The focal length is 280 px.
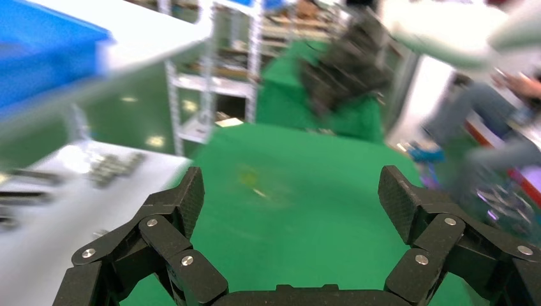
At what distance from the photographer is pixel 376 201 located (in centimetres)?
57.5

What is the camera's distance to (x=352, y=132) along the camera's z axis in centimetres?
110.0

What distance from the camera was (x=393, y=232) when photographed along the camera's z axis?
509 millimetres

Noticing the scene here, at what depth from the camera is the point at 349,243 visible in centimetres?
48.4

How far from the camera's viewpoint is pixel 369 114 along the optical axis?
104.3 cm

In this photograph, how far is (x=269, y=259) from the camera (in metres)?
0.454

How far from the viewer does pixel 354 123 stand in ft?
3.561

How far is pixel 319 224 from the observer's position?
51.8cm
